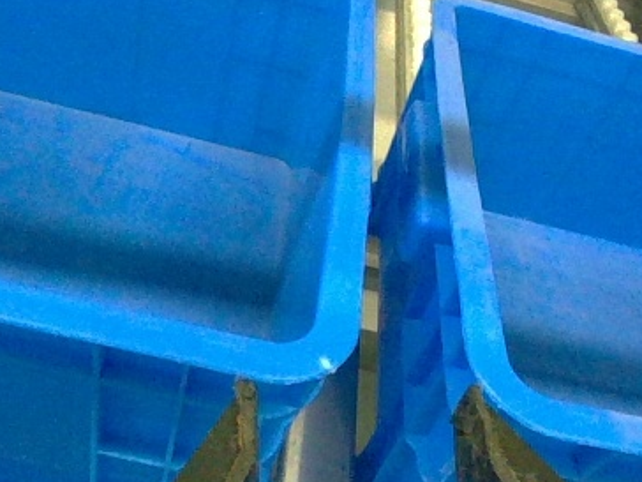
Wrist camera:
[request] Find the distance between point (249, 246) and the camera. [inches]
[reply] 18.8 inches
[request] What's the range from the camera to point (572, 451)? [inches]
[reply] 9.4 inches
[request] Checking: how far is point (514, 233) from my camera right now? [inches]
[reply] 21.9 inches
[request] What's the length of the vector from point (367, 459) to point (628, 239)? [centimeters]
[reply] 32.7 centimeters
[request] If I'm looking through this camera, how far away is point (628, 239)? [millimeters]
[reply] 576 millimeters
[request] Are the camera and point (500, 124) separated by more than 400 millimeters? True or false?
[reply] true
